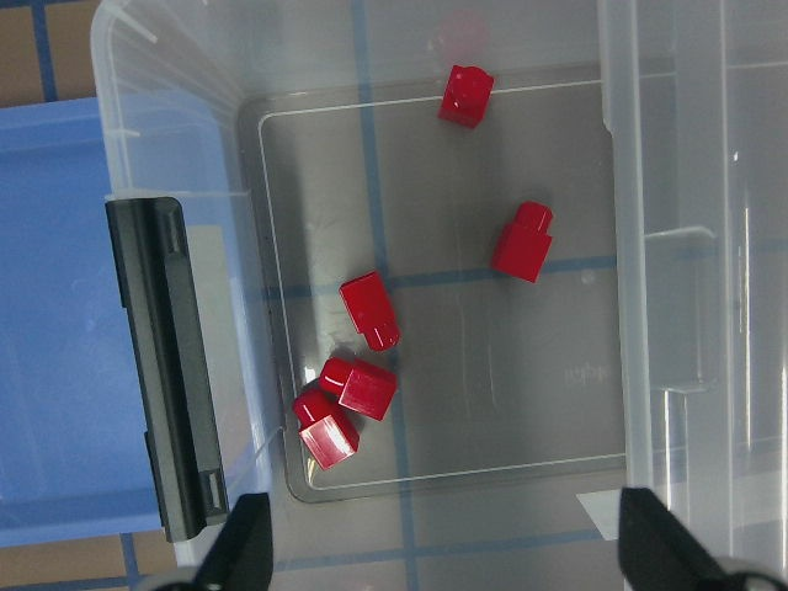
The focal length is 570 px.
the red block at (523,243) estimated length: 0.056 m.
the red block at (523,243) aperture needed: 0.035 m.
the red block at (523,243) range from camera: 0.417 m.
